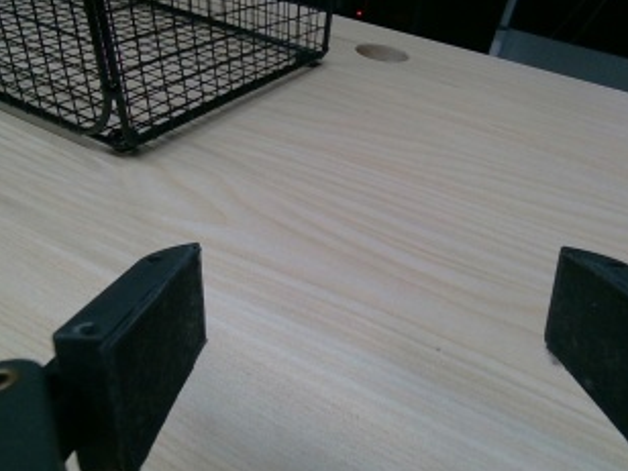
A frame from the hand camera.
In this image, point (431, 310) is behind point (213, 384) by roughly three centimetres.
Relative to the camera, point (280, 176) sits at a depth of twenty-three centimetres.
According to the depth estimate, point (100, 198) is twenty centimetres from the camera.
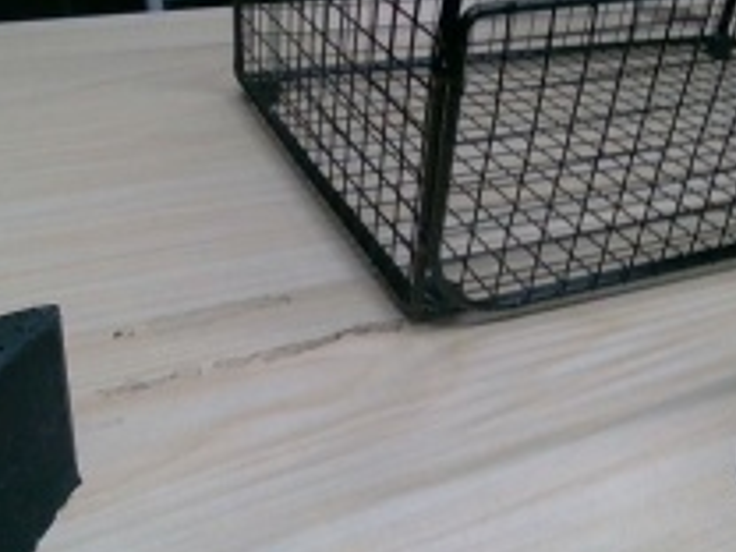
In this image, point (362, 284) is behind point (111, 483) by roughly eight centimetres.
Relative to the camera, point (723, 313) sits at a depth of twenty-six centimetres.
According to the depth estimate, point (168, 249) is twenty-six centimetres from the camera.
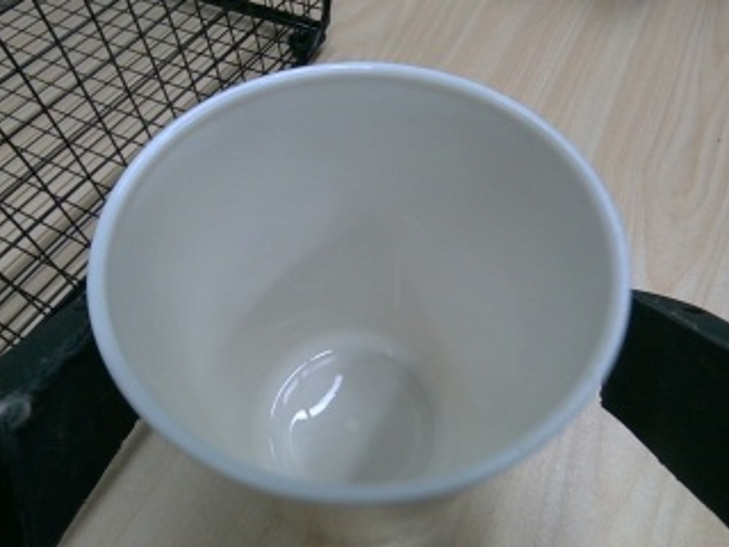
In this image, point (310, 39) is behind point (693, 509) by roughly eleven centimetres.
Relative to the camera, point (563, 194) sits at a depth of eight centimetres.
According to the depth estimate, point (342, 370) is fourteen centimetres from the camera.
